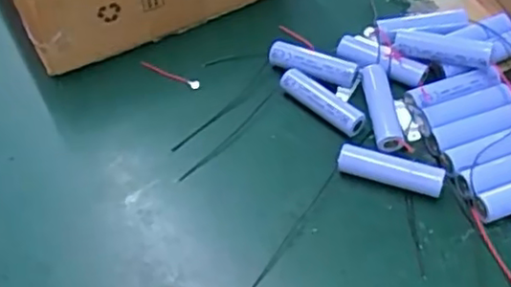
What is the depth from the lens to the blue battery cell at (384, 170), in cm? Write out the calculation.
Opposite edges: (338, 156), (443, 185)
Actual size parallel to the image plane ~ 6.9 cm
Apparent size = sqrt((443 - 338)**2 + (185 - 156)**2) = 109 px
Focal length ~ 640 px
Depth = focal length * actual size / apparent size = 640 * 6.9 / 109 = 40.5 cm
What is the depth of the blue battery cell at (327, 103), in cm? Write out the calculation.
Opposite edges: (281, 76), (362, 129)
Actual size parallel to the image plane ~ 6.7 cm
Apparent size = sqrt((362 - 281)**2 + (129 - 76)**2) = 97 px
Depth = focal length * actual size / apparent size = 640 * 6.7 / 97 = 44.2 cm
